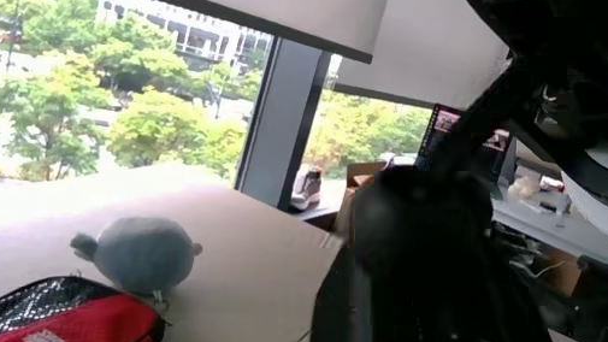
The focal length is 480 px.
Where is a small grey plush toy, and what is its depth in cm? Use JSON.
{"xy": [140, 253], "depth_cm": 38.8}
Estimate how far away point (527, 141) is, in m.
0.13
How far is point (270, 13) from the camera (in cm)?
82.8
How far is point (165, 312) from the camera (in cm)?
39.2
